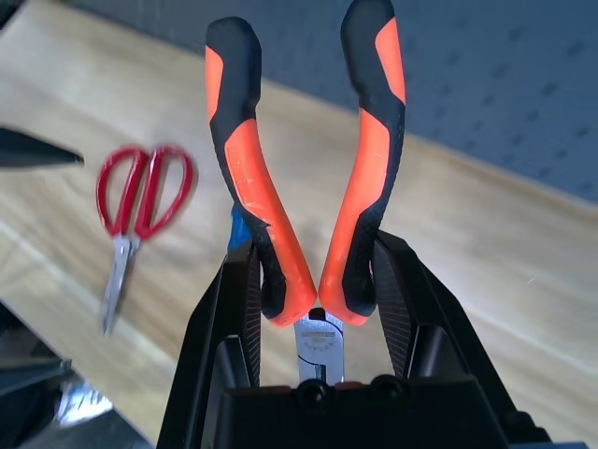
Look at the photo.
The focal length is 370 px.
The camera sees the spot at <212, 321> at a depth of 8.6 centimetres.
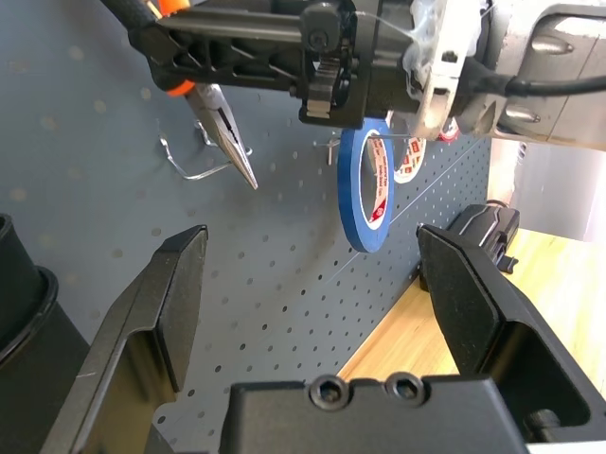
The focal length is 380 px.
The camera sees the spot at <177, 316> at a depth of 9.4 centimetres.
